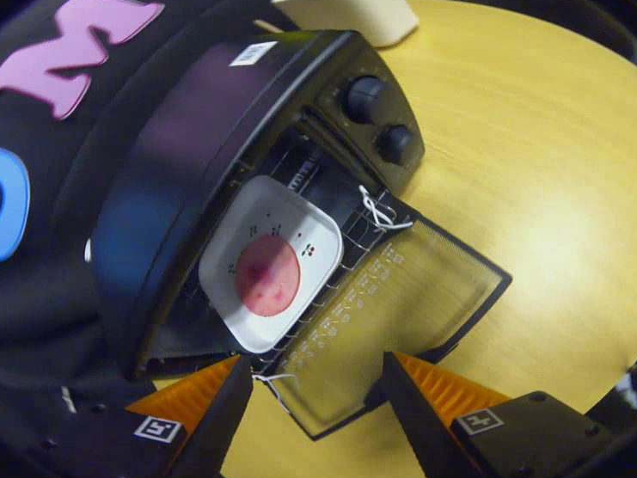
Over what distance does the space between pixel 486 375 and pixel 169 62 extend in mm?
807

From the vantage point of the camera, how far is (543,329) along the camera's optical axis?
0.193m

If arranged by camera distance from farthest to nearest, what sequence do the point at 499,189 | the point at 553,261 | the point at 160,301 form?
the point at 499,189 → the point at 553,261 → the point at 160,301

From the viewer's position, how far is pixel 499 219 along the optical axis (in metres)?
0.241

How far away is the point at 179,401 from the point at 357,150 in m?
0.194

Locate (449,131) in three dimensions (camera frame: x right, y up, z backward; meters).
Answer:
(0.155, 0.148, -0.286)

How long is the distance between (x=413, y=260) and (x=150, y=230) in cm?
23.9

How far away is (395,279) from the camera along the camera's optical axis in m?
0.279

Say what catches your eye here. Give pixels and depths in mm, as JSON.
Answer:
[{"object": "oven", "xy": [207, 158], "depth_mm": 148}, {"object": "door", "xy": [400, 312], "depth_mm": 268}, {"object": "food", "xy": [266, 274], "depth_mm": 258}]

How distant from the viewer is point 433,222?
27.5 cm

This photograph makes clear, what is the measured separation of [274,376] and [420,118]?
1.351 ft

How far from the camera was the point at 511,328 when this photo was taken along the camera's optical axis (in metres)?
0.212

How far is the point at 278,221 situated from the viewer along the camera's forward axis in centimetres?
26.2

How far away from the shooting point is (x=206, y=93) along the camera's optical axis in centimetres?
17.5

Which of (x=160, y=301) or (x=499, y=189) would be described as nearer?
(x=160, y=301)

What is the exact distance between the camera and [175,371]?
0.723 feet

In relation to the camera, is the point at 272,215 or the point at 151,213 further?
the point at 272,215

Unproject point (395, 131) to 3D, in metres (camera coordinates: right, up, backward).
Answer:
(0.057, 0.092, -0.191)
